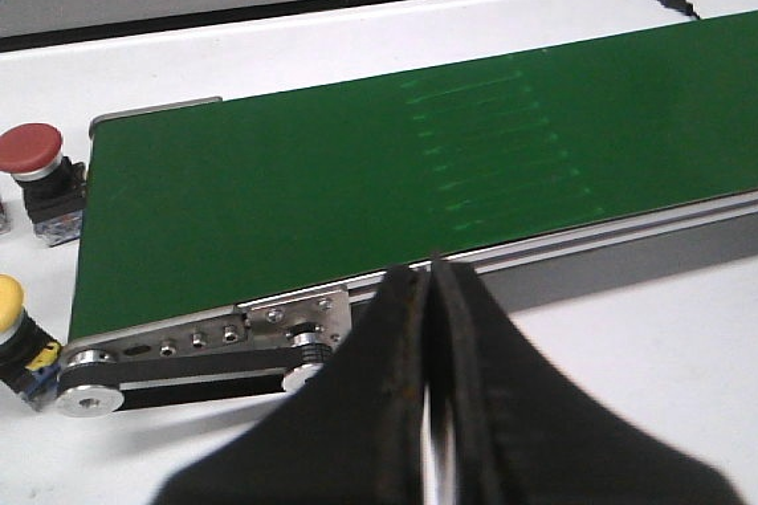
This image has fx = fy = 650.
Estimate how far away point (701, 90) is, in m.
0.415
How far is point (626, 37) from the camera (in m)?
0.452
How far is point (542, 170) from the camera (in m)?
0.370
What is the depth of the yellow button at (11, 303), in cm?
31.8
